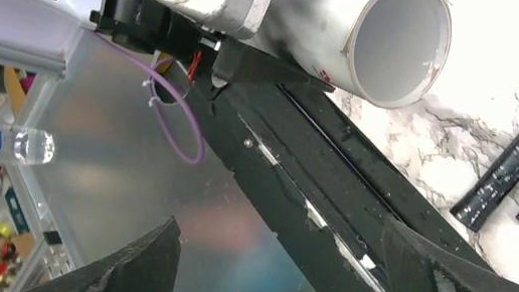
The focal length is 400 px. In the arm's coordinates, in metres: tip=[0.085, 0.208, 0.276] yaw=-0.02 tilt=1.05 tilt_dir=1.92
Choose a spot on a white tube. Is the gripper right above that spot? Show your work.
White tube: at (372, 38)
Spot straight below the gripper: (441, 211)
Gap right in the picture ≈ 0.011 m, ignoring height (the point only appears left of the landing spot because of the viewpoint)
Gap up in the picture ≈ 0.095 m
Picture right, in the arm's axes = (cos(yaw), sin(yaw)) = (cos(-0.02), sin(-0.02)) = (1.000, -0.020)
Picture up, in the arm's axes = (-sin(yaw), cos(yaw)) = (0.020, 1.000)
Move = gap right * picture right + gap up * picture up = 0.011 * (1.000, -0.020) + 0.095 * (0.020, 1.000) = (0.013, 0.095) m
Target = tip + move = (0.085, 0.208) + (0.013, 0.095) = (0.098, 0.303) m
Length of the move = sqrt(0.013^2 + 0.095^2) = 0.096 m
Lined up (within 0.02 m)? 0.096 >= 0.02, so no
